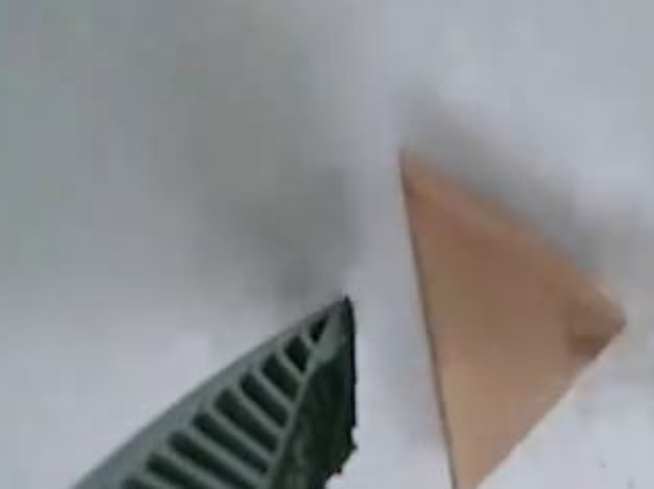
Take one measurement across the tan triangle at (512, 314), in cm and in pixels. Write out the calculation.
True span ≈ 2.5 cm
Edges: (427, 330), (608, 298)
Span in the image = sqrt((608 - 427)^2 + (330 - 298)^2) = 184 px
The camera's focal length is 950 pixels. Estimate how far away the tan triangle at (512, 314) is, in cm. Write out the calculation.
Depth = focal length * true span / span in the image = 950 * 2.5 / 184 = 12.9 cm
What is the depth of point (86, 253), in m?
0.131
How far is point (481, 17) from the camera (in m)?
0.118
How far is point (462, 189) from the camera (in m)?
0.125
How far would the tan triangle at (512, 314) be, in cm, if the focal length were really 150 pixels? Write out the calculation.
Depth = focal length * true span / span in the image = 150 * 2.5 / 184 = 2.0 cm
